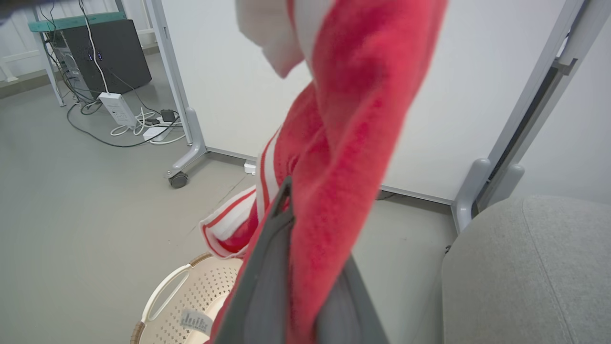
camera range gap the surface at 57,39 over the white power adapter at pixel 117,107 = 18.9cm
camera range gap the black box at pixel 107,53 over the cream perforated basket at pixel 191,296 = 102.0cm
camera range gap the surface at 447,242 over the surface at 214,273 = 18.4cm
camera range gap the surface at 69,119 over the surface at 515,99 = 81.8cm
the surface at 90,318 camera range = 50.1cm
